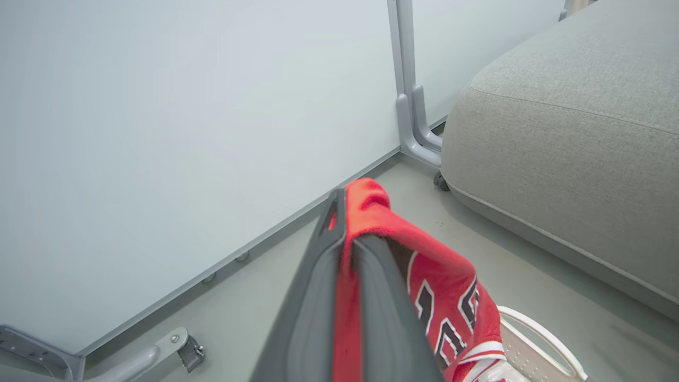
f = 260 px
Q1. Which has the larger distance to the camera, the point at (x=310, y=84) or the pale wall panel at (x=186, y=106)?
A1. The point at (x=310, y=84)

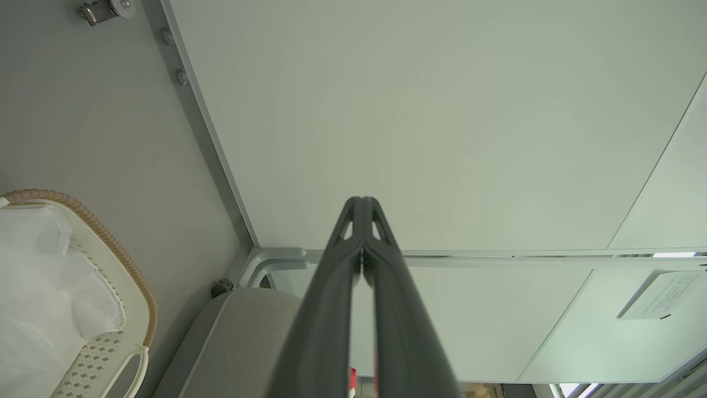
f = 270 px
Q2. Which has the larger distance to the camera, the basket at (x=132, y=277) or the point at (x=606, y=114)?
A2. The point at (x=606, y=114)

